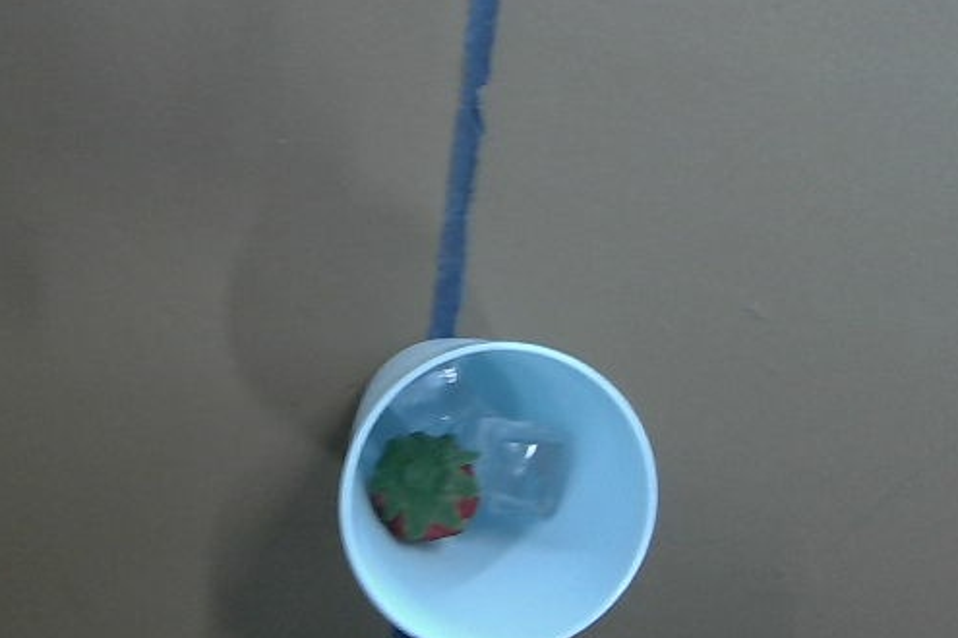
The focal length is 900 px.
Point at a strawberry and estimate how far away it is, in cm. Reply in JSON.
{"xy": [424, 488], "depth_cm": 27.6}
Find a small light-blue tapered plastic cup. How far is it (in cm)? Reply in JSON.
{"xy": [511, 588], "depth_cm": 24.7}
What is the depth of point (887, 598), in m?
0.323
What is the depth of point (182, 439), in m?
0.288
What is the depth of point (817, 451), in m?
0.316
